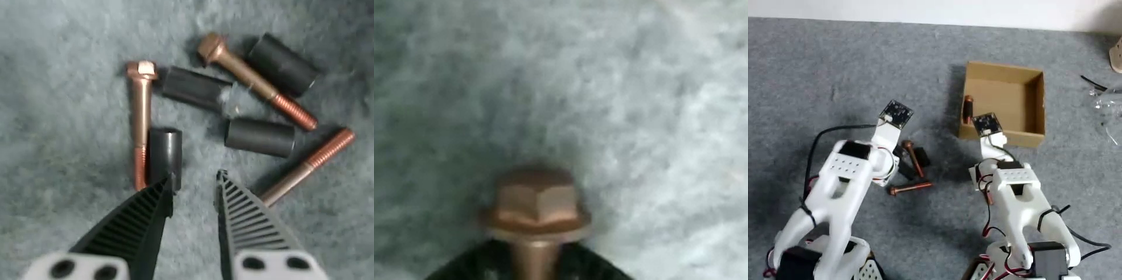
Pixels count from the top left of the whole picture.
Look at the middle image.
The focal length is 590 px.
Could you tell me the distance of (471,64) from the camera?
0.361 ft

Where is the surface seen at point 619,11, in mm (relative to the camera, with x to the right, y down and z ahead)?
(11, -24, 109)

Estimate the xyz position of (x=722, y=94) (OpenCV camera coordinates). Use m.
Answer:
(0.030, -0.009, 0.111)

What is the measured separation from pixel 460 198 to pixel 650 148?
0.123 feet

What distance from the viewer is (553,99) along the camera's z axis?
0.365 ft

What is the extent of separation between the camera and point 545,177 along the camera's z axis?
10.8 cm

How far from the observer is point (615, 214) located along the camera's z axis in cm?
11.5

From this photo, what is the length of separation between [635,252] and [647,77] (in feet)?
0.112

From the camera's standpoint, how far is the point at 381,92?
11.1 centimetres

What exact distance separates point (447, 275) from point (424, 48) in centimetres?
4.1

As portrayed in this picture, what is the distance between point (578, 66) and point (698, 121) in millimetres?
25

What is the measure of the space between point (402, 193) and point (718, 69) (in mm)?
64

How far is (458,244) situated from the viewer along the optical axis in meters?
0.115

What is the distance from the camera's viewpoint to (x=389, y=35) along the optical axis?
0.109 metres

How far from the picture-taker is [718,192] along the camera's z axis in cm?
11.4

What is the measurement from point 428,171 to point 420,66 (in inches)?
0.77

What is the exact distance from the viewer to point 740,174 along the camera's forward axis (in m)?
0.114

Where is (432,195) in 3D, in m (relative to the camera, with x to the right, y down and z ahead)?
(-0.024, 0.011, 0.114)
